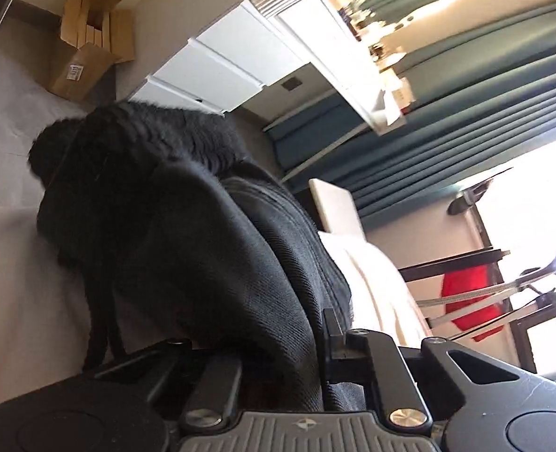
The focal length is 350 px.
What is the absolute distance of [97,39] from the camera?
854 millimetres

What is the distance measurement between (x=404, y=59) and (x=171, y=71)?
140.9 cm

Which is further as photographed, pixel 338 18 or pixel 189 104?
pixel 189 104

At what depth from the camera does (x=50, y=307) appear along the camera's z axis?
16.0 centimetres

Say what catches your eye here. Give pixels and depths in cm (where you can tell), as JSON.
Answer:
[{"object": "white drawers", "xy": [223, 64], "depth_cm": 94.6}, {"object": "elastic waistband", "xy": [152, 130]}, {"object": "drawstring", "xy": [101, 332]}, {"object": "black sweatpants", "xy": [190, 243]}]

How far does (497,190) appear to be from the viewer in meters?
1.727

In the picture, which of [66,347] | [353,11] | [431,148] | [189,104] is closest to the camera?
[66,347]

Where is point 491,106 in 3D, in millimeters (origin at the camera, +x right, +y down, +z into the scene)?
(1114, -643, 1523)

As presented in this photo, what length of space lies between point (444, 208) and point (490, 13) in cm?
119.1

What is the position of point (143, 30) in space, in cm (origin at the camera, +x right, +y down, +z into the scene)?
(-44.4, -62.7, 94.5)

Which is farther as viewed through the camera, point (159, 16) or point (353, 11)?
point (353, 11)

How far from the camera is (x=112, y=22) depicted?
926 millimetres

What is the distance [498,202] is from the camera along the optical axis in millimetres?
1718

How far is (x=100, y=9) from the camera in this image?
36.00 inches

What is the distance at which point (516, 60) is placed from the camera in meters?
1.459

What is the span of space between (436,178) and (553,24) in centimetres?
125.4

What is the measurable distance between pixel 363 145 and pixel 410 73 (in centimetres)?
52.3

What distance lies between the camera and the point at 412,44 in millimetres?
1657
